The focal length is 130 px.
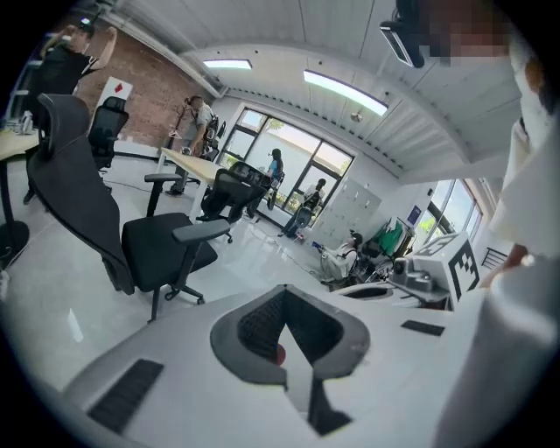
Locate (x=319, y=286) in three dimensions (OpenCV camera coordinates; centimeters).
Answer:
(60.4, 102.9, 193.4)

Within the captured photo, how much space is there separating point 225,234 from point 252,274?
75.3 cm

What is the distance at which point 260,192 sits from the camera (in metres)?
1.307

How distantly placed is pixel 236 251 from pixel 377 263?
338.8 cm

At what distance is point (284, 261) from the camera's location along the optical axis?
210.0 centimetres

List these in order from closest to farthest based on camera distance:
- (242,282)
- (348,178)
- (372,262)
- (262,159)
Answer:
(242,282) < (348,178) < (372,262) < (262,159)

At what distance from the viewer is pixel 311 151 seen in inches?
129.34

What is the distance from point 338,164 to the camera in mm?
3199

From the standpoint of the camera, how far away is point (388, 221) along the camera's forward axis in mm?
2744

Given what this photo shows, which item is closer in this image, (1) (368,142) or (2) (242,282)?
(2) (242,282)

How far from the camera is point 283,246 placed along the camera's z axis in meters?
2.580

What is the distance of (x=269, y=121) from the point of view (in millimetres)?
3304

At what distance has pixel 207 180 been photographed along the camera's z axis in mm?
1120

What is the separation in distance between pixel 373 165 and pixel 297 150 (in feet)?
6.625

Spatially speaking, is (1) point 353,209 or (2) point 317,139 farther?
(2) point 317,139

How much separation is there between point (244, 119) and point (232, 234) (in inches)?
145.12

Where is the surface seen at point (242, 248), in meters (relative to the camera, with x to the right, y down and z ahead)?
(-0.547, 0.378, 1.791)
